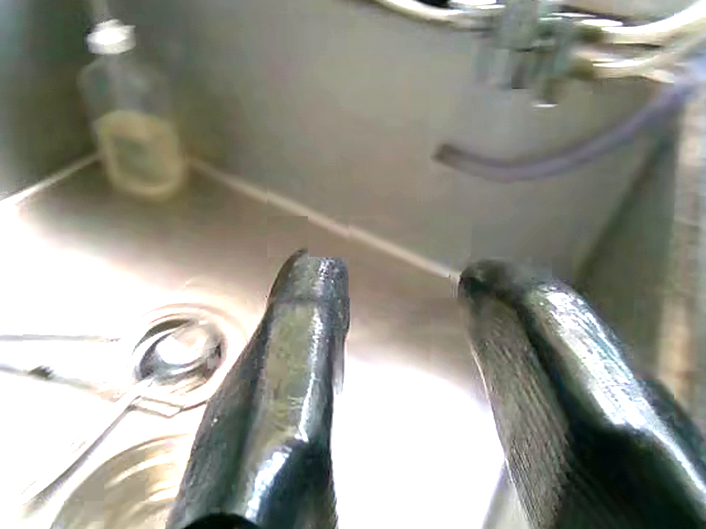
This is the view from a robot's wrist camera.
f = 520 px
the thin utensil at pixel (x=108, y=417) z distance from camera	0.375m
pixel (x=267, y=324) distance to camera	0.069m
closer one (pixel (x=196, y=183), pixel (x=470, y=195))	pixel (x=470, y=195)
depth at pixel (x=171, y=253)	0.502m
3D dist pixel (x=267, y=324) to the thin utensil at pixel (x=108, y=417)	0.368m
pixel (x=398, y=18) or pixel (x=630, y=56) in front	pixel (x=630, y=56)
